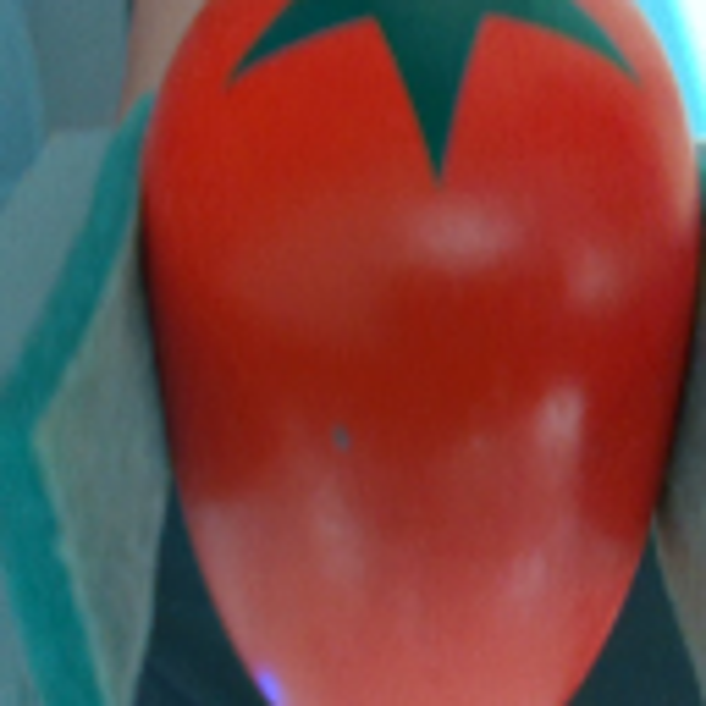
How far into the scene is the round red tomato located at 416,361, counting from the camera? (Unit: centimetres) Digits only.
5.2
Looking at this photo, what's the depth of the point at 532,466? (Unit: centimetres) Digits only.
5.5
i need the depth for the point at 366,620
(Unit: centimetres) Digits only.
6.1
what depth is the point at 256,471 at
(Unit: centimetres) Digits only.
5.8
